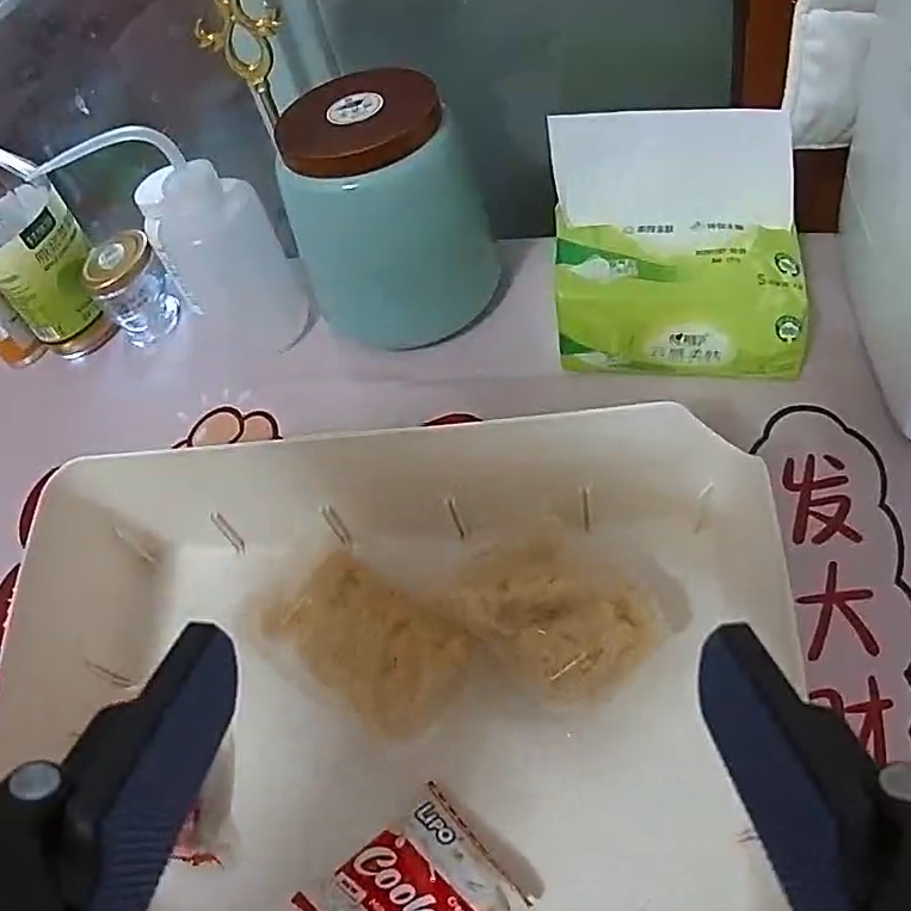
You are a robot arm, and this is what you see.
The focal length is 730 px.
[request] From the viewpoint of someone standing in front of the camera but facing away from the lens, on which side, left or right, does the green tissue pack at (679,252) sit relative to the teal canister?
[reply] right
[request] To swap the places of the teal canister and the green tissue pack, which way in the image must the green tissue pack move, left or right?
[reply] left
